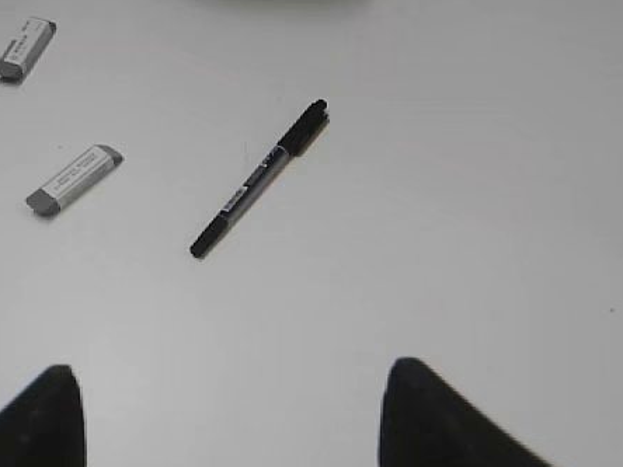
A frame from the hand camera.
<question>If the eraser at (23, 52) is the target, which direction of camera turn would worsen the aim, right or left?</question>
<answer>right</answer>
<question>The eraser would linger in the frame longest under a pan in which direction, right or left?</question>
<answer>left</answer>
